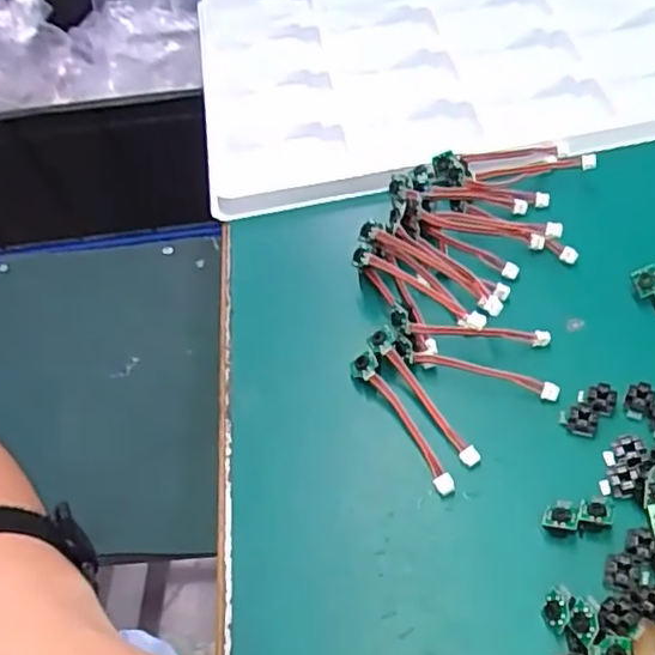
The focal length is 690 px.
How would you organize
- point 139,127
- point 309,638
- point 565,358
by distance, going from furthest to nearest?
point 139,127 → point 565,358 → point 309,638

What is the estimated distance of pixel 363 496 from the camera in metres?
0.318

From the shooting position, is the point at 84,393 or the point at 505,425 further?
the point at 84,393

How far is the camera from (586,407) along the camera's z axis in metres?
0.324

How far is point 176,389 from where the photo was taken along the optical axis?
73.4cm

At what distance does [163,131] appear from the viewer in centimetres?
101.6

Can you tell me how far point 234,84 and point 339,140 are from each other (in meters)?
0.108

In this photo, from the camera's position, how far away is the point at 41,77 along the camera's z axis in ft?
3.885

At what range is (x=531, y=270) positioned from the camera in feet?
1.311

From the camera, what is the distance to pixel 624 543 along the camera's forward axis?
0.914ft

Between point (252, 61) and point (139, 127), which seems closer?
point (252, 61)

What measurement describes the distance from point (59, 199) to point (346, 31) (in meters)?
0.654

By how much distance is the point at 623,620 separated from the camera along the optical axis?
24.9cm

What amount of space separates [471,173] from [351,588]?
0.255m

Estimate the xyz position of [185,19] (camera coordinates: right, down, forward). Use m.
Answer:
(-0.197, -0.436, 1.107)

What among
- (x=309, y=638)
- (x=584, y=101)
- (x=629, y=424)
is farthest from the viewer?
(x=584, y=101)

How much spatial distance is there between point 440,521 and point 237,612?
98mm

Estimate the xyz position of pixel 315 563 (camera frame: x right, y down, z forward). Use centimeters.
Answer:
(-0.5, 10.6, 30.1)

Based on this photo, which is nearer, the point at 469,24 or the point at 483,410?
the point at 483,410

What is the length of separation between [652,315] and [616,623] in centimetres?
17.8

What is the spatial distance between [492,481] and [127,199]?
35.06 inches

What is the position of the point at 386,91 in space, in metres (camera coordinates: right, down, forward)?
(0.049, -0.178, 0.564)

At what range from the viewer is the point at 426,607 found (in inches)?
10.95
